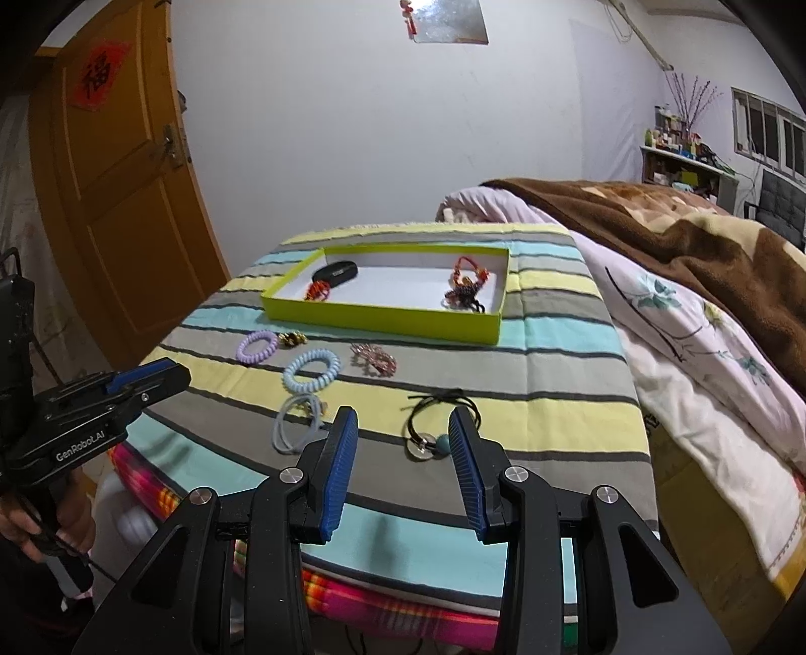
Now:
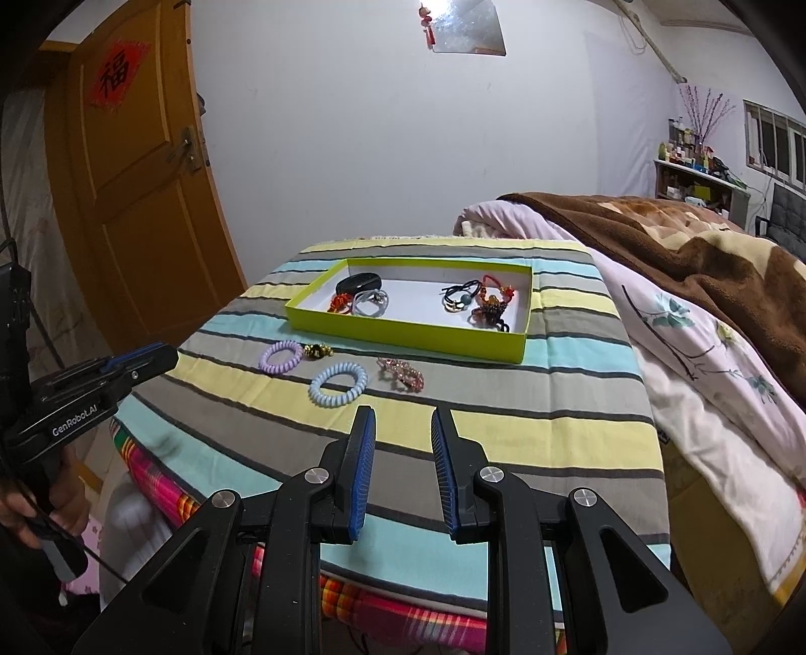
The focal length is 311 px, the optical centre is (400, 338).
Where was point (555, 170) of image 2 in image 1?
[539, 157]
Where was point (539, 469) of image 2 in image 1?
[515, 453]
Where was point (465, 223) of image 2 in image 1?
[446, 210]
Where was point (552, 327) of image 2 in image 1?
[530, 308]
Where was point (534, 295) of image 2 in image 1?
[512, 277]
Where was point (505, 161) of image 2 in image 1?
[488, 149]
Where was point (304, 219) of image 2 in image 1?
[287, 213]
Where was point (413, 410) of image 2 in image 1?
[386, 394]
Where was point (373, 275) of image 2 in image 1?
[349, 263]
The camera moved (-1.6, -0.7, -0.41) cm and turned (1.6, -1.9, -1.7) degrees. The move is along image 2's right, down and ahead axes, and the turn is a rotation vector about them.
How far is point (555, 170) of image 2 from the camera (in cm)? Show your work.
Match in image 1: (539, 157)
Lens distortion: too large to triangulate
Depth by eye ≈ 137.3 cm
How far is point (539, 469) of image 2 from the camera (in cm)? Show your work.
Match in image 1: (515, 453)
Lens distortion: too large to triangulate
Depth by eye ≈ 18.2 cm
